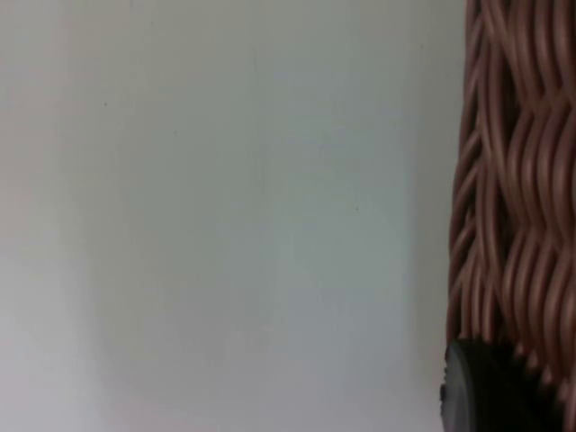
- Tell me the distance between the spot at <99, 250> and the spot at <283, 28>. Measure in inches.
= 4.6
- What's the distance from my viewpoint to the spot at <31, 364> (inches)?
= 9.0
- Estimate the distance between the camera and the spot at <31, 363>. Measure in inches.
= 8.9
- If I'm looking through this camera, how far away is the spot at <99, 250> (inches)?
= 9.0
